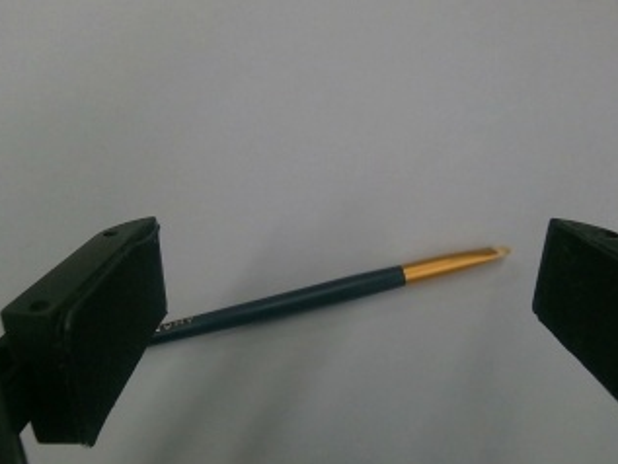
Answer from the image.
Query: How far is the dark blue pen at pixel (312, 293) from me, looking through this camera? A rough figure will do. Tell me briefly.
Result: Approximately 0.14 m.
Query: Tell me the distance from the camera to the spot at (234, 390). A rough figure will do. Tell me briefly.
Result: Approximately 0.14 m.
Query: The spot at (258, 385) or the spot at (254, 28), which one's closer? Tell me briefly.
Result: Closer: the spot at (258, 385)
Query: the spot at (268, 348) further than 0.3 m from cam
(Y/N)
Result: N.
Query: distance from camera to the spot at (379, 285)? A rough figure will do. Tell me briefly.
Result: Depth: 0.15 m.
Query: Compute the depth of the spot at (244, 213) in camera coordinates. A rough figure will do. Tell me briefly.
Result: About 0.16 m.
